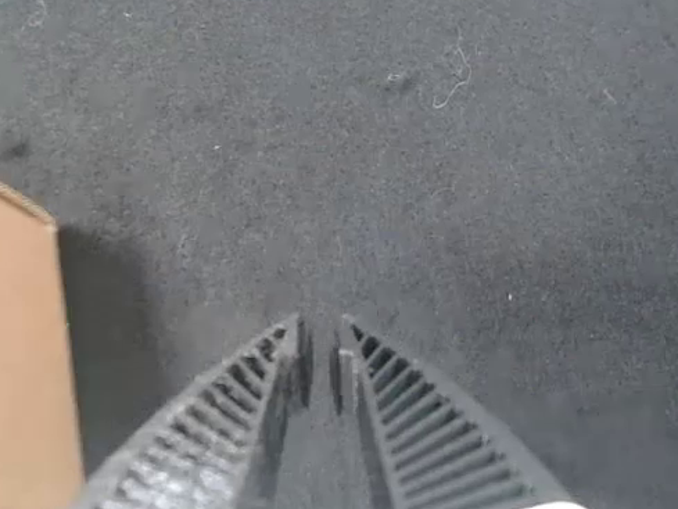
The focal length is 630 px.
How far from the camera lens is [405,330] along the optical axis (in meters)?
0.187

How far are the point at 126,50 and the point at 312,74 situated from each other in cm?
7.1

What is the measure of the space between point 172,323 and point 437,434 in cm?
12.4

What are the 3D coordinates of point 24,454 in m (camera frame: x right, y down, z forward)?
(-0.080, 0.051, 0.164)

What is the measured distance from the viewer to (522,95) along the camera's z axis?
7.93 inches

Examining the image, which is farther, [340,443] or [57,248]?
[57,248]

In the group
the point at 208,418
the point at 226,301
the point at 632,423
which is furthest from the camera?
the point at 226,301

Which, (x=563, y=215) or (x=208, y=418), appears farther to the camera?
(x=563, y=215)

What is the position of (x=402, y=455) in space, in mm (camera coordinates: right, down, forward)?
(10, 30, 94)

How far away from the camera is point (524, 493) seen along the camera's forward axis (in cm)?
8.7

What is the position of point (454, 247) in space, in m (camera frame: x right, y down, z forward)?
(0.035, -0.002, 0.192)

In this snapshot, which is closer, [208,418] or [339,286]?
[208,418]

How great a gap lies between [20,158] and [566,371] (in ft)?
0.643

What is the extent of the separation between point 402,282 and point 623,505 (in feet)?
0.279

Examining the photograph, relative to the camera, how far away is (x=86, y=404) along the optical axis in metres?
0.198

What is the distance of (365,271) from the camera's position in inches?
7.66

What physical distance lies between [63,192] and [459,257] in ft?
0.448

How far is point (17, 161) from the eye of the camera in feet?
0.747

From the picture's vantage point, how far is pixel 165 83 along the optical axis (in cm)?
22.7

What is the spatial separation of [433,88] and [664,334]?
10.5 cm

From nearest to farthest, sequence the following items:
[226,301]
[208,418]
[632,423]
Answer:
[208,418], [632,423], [226,301]

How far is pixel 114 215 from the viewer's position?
21.5 centimetres

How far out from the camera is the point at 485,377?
0.179 meters
